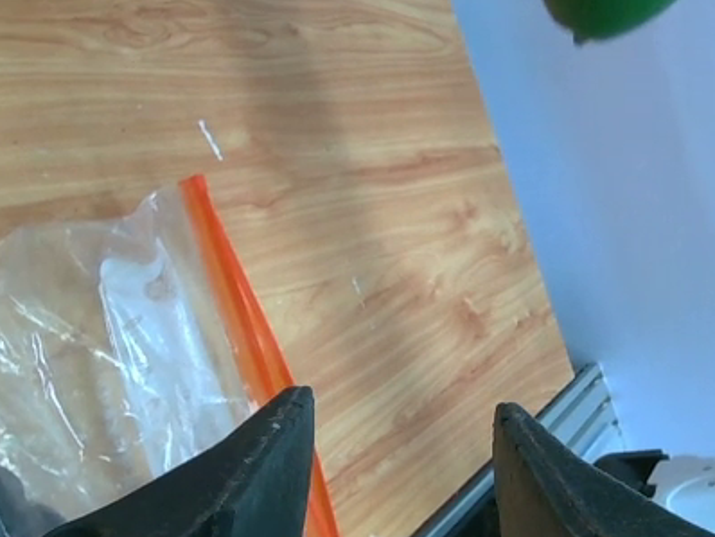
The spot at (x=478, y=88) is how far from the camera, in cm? roughly 73.9 cm
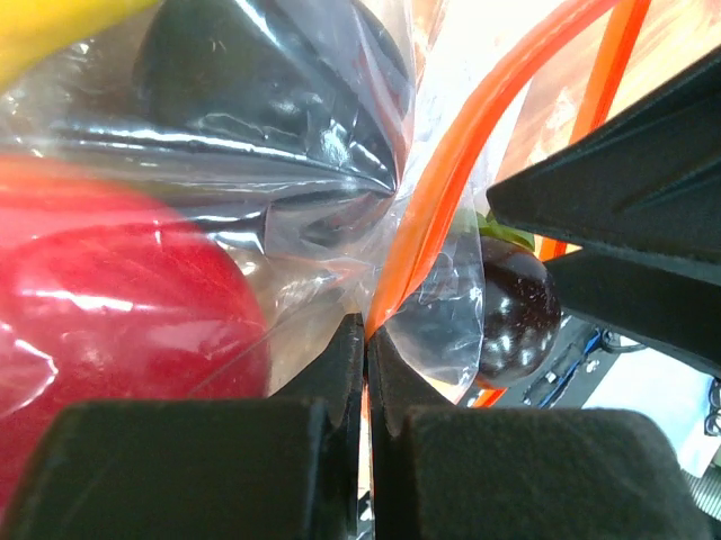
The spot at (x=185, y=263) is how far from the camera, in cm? roughly 13.6 cm
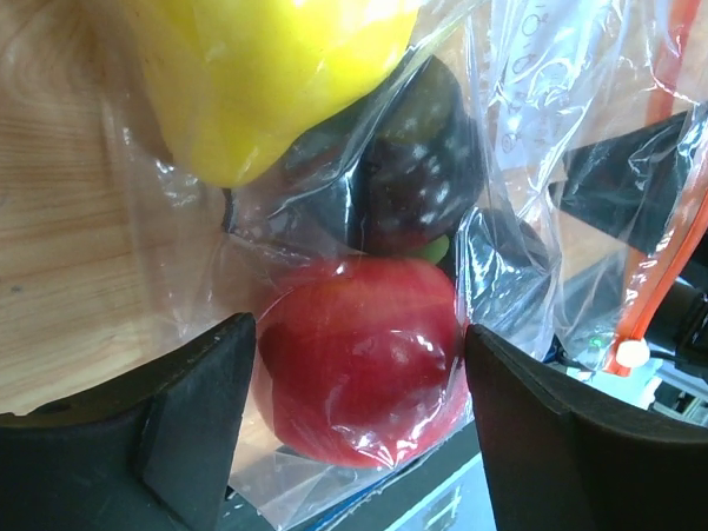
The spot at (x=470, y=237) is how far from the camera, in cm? roughly 14.3 cm
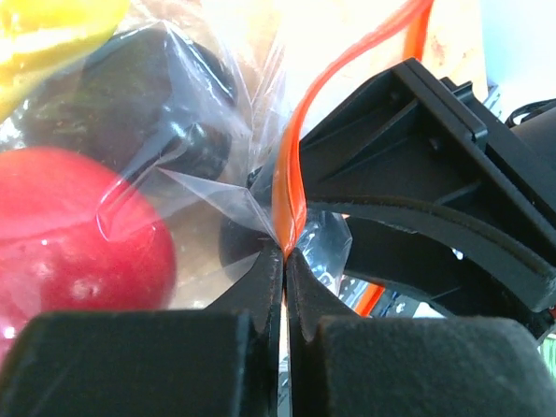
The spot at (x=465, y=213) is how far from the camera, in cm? roughly 11.7 cm
